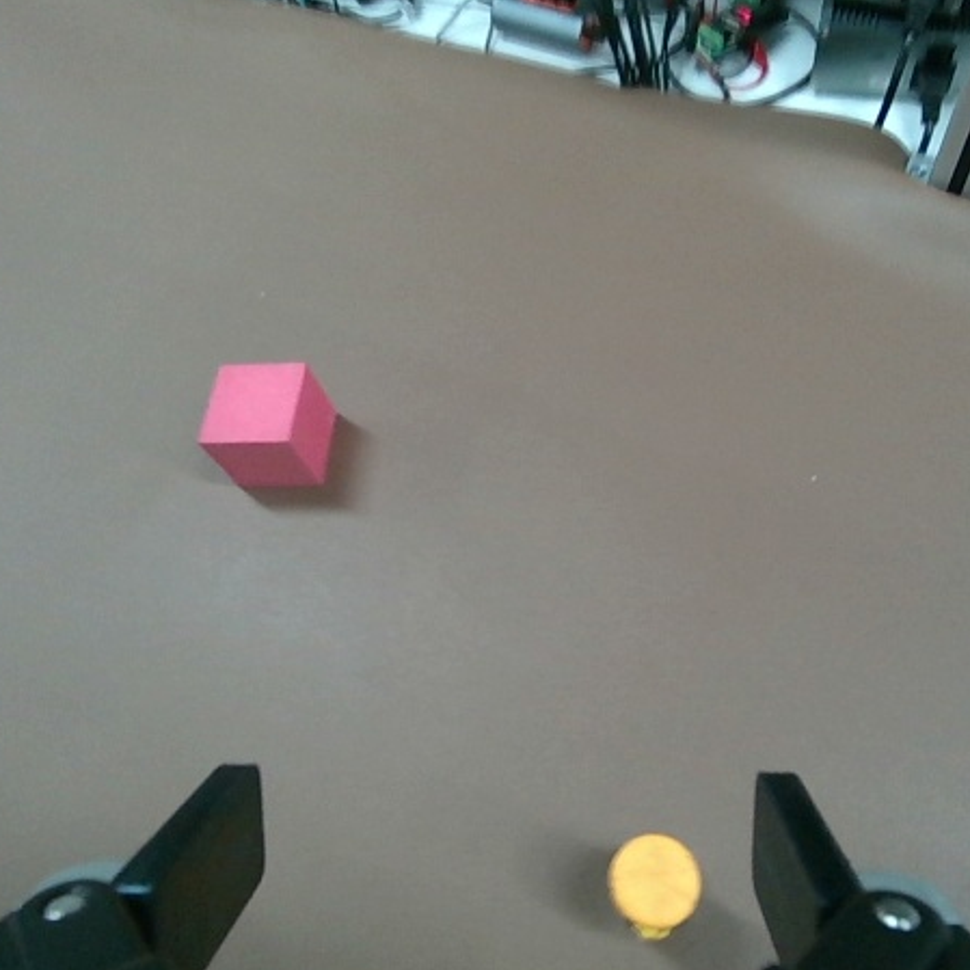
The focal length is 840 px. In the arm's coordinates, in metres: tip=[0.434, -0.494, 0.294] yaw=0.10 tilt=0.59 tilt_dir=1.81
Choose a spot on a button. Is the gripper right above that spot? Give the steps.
Button: pixel (653, 884)
Where the gripper would land: (602, 898)
Error right in the picture ≈ 0.026 m
Error up in the picture ≈ 0.001 m
Picture right, in the arm's axes = (cos(yaw), sin(yaw)) = (cos(0.10), sin(0.10)) = (0.995, 0.100)
Picture up, in the arm's axes = (-sin(yaw), cos(yaw)) = (-0.100, 0.995)
Move = error right * picture right + error up * picture up = 0.026 * (0.995, 0.100) + 0.001 * (-0.100, 0.995) = (0.026, 0.004) m
Target = tip + move = (0.434, -0.494) + (0.026, 0.004) = (0.460, -0.490) m
Length of the move = sqrt(0.026^2 + 0.004^2) = 0.026 m
Lined up (within 0.02 m)? 0.026 >= 0.02, so no
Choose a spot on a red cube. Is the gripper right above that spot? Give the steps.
Red cube: pixel (268, 426)
Where the gripper would land: (602, 898)
Error right in the picture ≈ -0.190 m
Error up in the picture ≈ 0.263 m
Picture right, in the arm's axes = (cos(yaw), sin(yaw)) = (cos(0.10), sin(0.10)) = (0.995, 0.100)
Picture up, in the arm's axes = (-sin(yaw), cos(yaw)) = (-0.100, 0.995)
Move = error right * picture right + error up * picture up = -0.190 * (0.995, 0.100) + 0.263 * (-0.100, 0.995) = (-0.215, 0.243) m
Target = tip + move = (0.434, -0.494) + (-0.215, 0.243) = (0.219, -0.251) m
Length of the move = sqrt((-0.215)^2 + 0.243^2) = 0.324 m
Lined up (within 0.02 m)? 0.324 >= 0.02, so no
